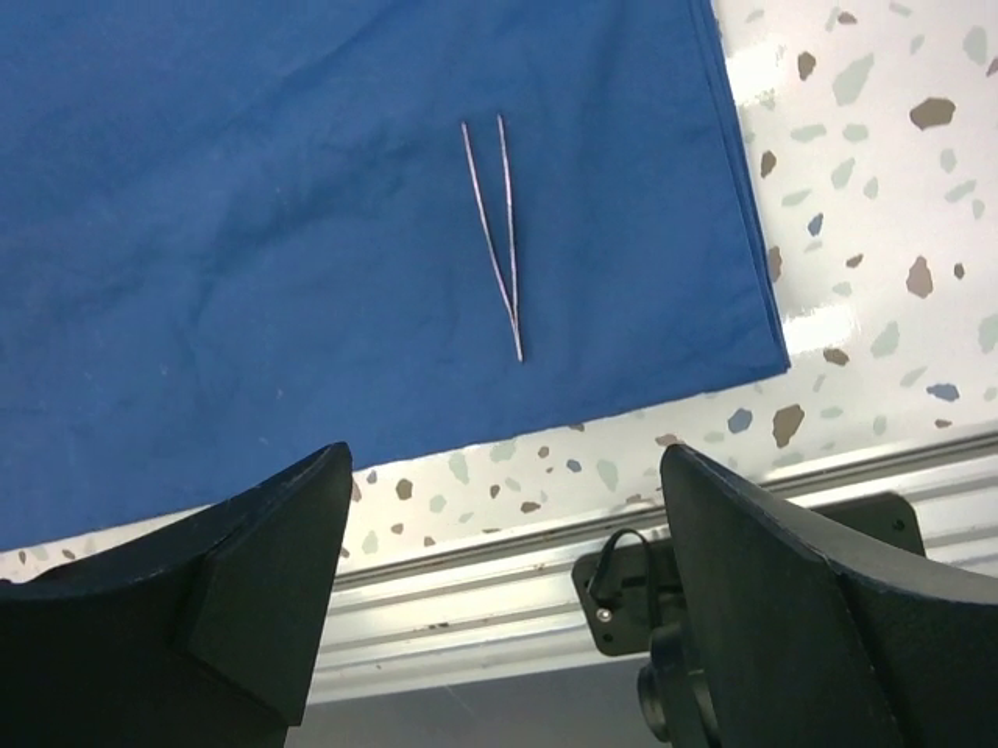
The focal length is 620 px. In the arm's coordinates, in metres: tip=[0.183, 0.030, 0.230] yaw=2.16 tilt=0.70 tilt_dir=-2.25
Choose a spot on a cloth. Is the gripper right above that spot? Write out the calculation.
Cloth: at (247, 281)
Where the gripper would land: (600, 337)
Gap right in the picture: about -0.229 m
Gap up in the picture: about 0.029 m
Picture right, in the arm's axes = (cos(yaw), sin(yaw)) = (cos(2.16), sin(2.16)) = (-0.556, 0.831)
Picture up, in the arm's axes = (-sin(yaw), cos(yaw)) = (-0.831, -0.556)
Move = gap right * picture right + gap up * picture up = -0.229 * (-0.556, 0.831) + 0.029 * (-0.831, -0.556) = (0.103, -0.206) m
New position = tip + move = (0.183, 0.030) + (0.103, -0.206) = (0.286, -0.176) m
Distance to move = sqrt(0.103^2 + (-0.206)^2) = 0.230 m
Lined up (within 0.02 m)? 0.230 >= 0.02, so no
